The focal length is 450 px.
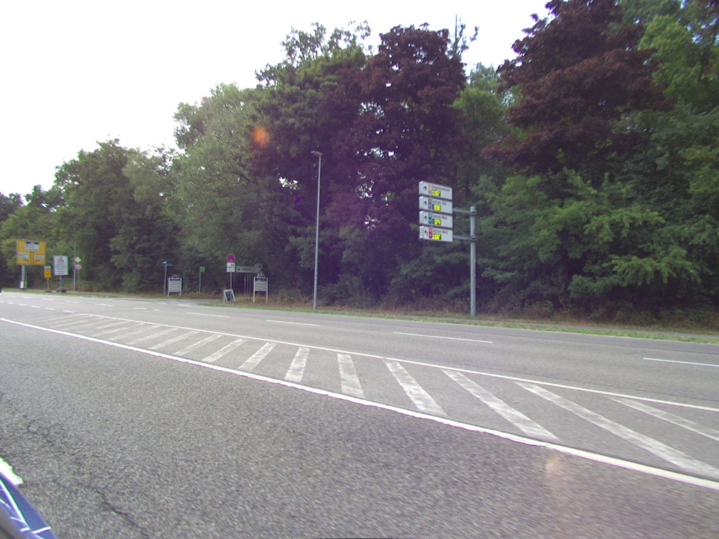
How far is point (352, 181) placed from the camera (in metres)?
23.8

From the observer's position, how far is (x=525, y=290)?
18.9 m

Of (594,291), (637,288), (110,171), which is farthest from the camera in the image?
(110,171)

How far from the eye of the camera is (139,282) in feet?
148

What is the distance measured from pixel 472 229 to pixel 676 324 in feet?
26.8

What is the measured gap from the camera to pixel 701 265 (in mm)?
14183

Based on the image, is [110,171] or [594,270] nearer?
[594,270]

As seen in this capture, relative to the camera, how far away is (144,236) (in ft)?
153

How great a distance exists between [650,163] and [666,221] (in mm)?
2767

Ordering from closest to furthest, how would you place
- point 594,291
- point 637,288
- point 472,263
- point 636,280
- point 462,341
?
1. point 462,341
2. point 636,280
3. point 594,291
4. point 637,288
5. point 472,263

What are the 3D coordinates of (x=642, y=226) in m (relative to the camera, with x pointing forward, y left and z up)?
(15.93, -10.08, 1.49)

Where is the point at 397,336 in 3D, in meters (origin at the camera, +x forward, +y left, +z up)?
(11.78, -0.99, -1.71)

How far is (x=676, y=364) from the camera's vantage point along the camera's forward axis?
303 inches

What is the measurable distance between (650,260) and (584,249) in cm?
234

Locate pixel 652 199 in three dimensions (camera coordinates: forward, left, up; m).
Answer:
(16.52, -10.84, 2.52)

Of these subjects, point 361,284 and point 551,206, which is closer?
point 551,206

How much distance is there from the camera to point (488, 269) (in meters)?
20.2

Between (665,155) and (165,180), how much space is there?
130 feet

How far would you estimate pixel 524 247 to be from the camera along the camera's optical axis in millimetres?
17620

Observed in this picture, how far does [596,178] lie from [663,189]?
2923mm

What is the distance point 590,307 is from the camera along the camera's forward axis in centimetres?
1767

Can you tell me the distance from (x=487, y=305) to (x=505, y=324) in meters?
5.85

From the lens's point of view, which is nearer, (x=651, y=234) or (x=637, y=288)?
(x=651, y=234)
